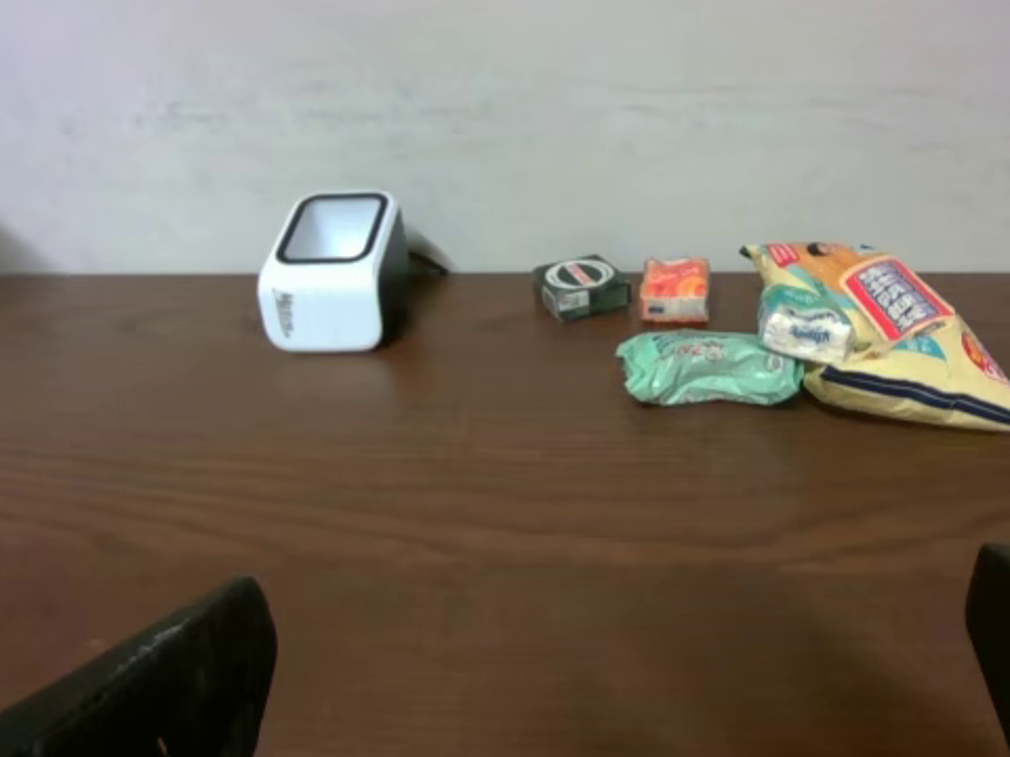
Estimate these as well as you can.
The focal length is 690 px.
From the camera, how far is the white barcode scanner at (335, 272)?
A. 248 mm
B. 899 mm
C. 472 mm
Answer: C. 472 mm
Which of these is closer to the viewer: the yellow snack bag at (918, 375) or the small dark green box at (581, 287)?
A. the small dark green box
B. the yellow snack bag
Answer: B. the yellow snack bag
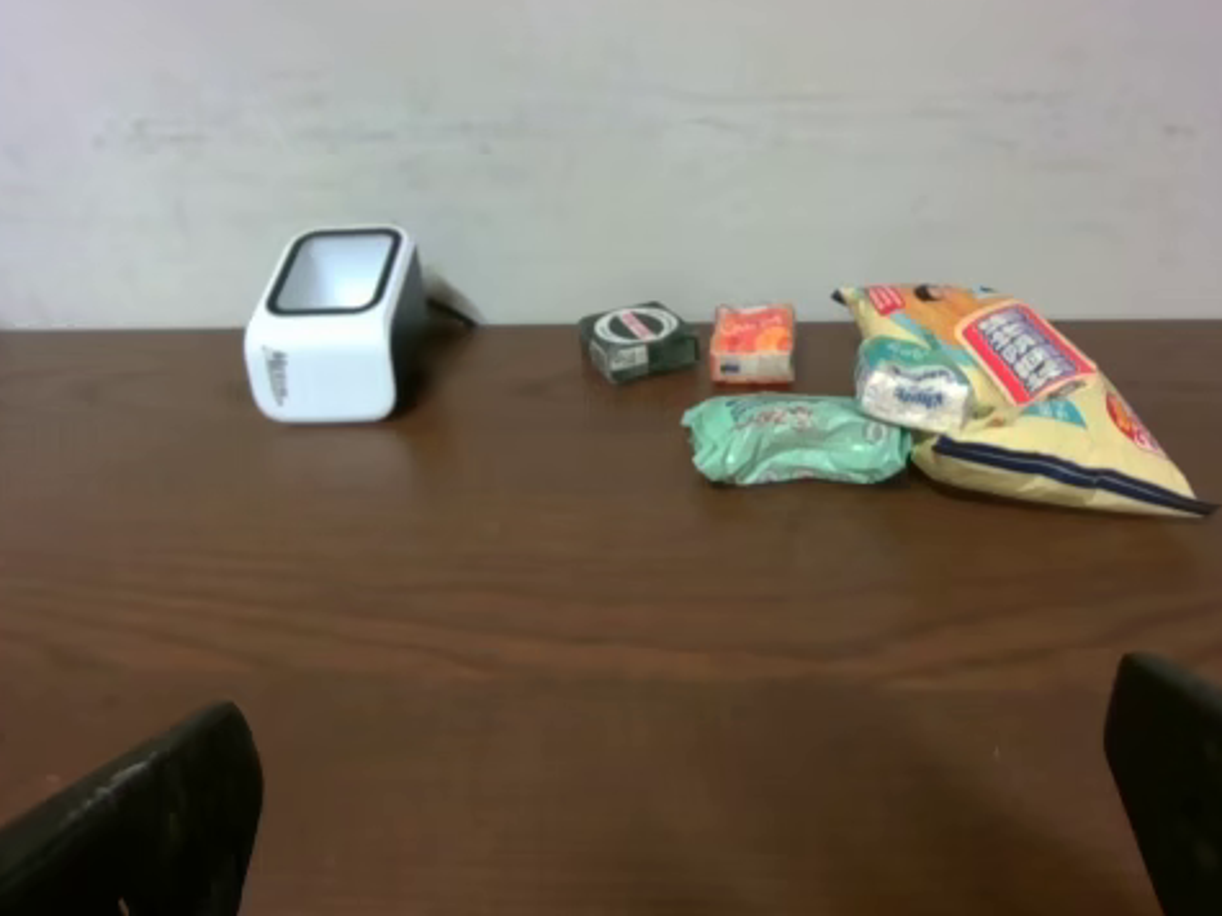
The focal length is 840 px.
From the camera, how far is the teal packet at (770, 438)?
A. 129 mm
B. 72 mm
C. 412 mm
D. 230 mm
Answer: C. 412 mm
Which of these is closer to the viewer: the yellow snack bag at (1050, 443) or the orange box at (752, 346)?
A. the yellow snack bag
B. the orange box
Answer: A. the yellow snack bag
